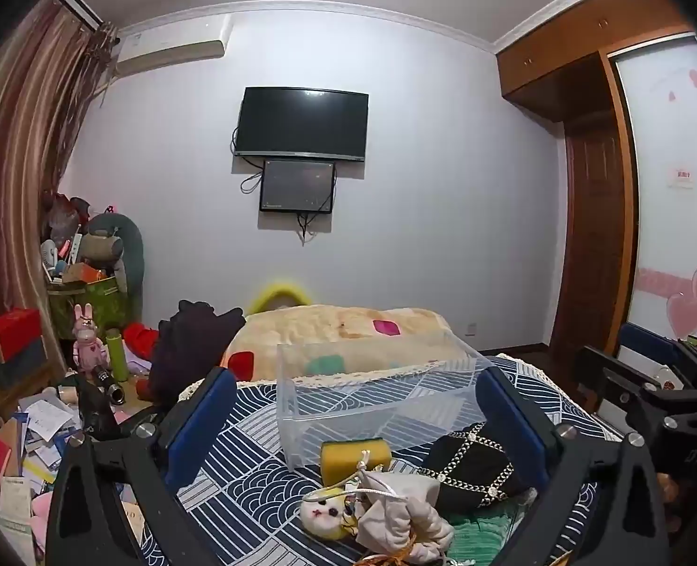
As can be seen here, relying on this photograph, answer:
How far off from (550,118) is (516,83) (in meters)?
0.590

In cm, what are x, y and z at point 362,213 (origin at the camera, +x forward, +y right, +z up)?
(164.6, 7.9, 40.5)

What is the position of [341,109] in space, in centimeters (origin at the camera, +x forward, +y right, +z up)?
(144.4, -4.5, 99.4)

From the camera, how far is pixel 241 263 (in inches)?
61.96

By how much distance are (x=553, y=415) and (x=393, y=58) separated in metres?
2.060

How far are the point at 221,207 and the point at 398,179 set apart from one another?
1048 mm

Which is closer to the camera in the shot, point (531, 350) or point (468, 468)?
point (468, 468)

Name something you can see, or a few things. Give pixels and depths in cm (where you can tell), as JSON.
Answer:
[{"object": "green knit cloth", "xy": [479, 533]}, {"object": "folded cream quilt", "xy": [337, 336]}, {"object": "wardrobe", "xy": [592, 195], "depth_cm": 156.5}, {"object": "clear plastic bin", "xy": [375, 393]}, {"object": "yellow sponge", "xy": [353, 458]}, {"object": "beige drawstring pouch", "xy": [399, 510], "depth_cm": 13.0}]

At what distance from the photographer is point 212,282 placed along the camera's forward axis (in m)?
1.559

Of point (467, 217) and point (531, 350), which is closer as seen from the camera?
point (467, 217)

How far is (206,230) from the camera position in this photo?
149.7 centimetres

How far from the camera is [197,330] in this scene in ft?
2.447

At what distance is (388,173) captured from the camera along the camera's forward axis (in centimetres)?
162.8

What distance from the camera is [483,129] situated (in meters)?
1.679

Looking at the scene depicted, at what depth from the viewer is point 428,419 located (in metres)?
0.269

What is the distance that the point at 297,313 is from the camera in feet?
2.957

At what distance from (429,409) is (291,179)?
1.436 metres

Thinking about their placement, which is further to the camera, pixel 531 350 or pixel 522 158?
pixel 531 350
